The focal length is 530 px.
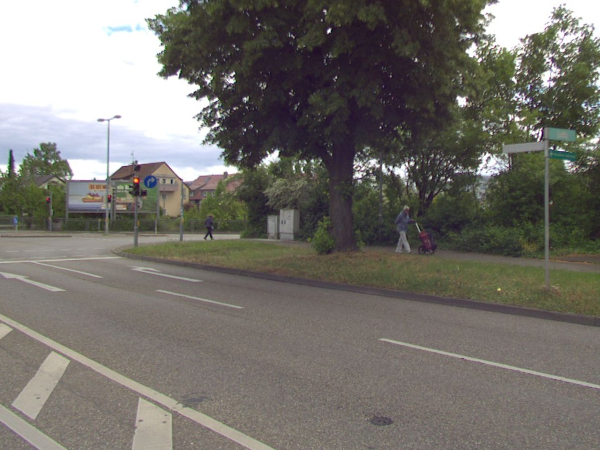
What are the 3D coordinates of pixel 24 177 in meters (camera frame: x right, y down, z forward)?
(-25.73, -4.41, 51.21)

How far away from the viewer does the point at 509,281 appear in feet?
31.5

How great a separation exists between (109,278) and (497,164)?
13980mm

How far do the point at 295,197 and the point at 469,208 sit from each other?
30.7ft

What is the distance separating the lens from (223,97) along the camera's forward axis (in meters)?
15.1

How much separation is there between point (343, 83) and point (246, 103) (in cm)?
393

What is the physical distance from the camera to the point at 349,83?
12616 millimetres

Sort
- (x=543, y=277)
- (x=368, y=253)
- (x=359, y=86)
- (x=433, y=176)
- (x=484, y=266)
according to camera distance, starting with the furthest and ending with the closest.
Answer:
(x=433, y=176), (x=368, y=253), (x=359, y=86), (x=484, y=266), (x=543, y=277)

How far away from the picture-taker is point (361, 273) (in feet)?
38.6

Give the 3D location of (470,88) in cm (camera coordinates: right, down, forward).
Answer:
(430, -335, 1317)

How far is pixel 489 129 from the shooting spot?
58.5 ft

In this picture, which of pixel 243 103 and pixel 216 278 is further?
pixel 243 103

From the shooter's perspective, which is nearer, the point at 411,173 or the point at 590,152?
the point at 590,152

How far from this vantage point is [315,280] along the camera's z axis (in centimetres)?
1208

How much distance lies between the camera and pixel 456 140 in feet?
66.3

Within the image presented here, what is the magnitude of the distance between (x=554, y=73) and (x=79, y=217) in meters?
40.6

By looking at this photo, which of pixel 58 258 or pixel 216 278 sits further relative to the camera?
pixel 58 258

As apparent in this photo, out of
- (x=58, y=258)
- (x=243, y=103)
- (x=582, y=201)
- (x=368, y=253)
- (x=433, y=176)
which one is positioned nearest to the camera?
(x=368, y=253)

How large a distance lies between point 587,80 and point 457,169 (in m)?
5.62

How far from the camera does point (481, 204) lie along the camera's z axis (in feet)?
57.1

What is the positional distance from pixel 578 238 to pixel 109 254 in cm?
1555

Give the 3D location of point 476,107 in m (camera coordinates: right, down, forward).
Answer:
(6.78, -4.41, 20.11)

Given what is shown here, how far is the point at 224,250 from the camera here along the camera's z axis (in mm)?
17003
